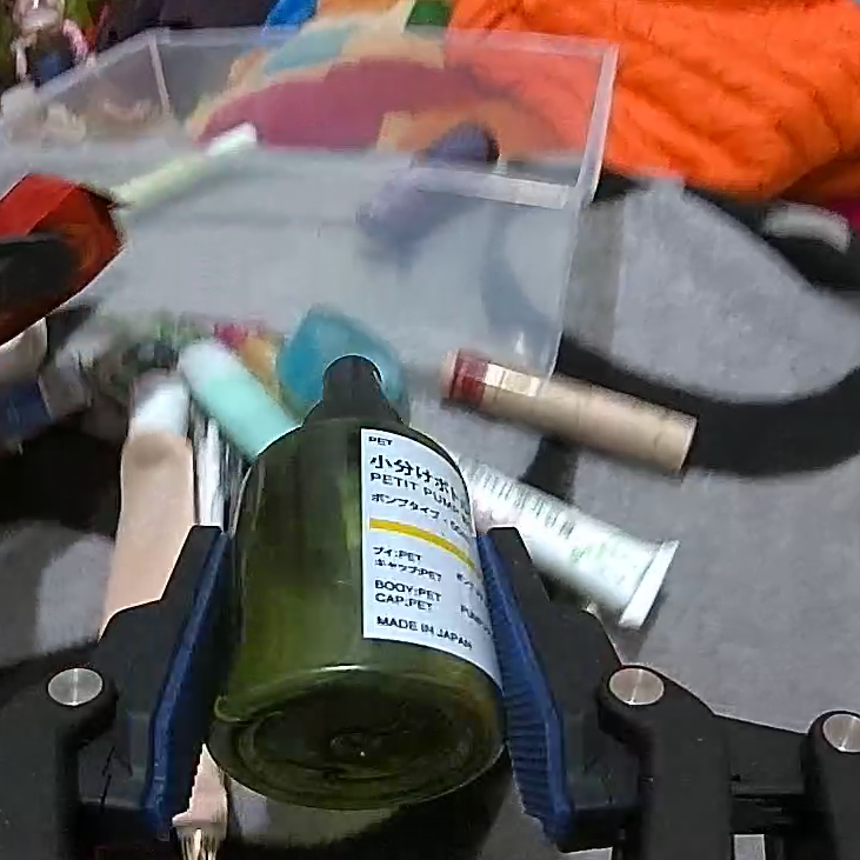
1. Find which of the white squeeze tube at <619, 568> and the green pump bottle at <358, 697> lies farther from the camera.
the white squeeze tube
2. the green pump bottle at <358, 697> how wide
3.6 cm
